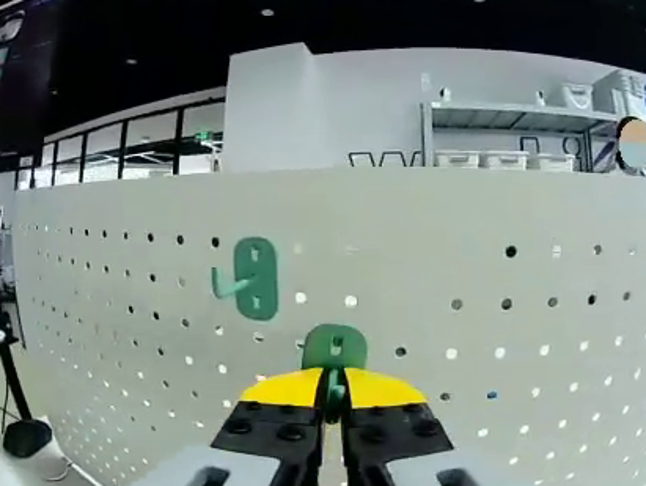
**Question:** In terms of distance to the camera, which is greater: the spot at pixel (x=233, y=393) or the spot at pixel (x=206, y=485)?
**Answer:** spot at pixel (x=233, y=393)

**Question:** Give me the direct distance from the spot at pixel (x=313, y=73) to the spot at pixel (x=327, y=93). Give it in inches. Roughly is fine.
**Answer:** 10

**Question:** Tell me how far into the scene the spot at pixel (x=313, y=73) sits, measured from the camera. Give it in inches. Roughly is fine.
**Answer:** 103

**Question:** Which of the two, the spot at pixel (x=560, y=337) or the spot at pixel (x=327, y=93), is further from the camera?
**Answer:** spot at pixel (x=327, y=93)

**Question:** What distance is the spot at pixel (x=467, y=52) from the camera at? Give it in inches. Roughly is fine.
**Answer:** 90

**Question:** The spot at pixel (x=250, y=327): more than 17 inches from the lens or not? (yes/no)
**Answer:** no

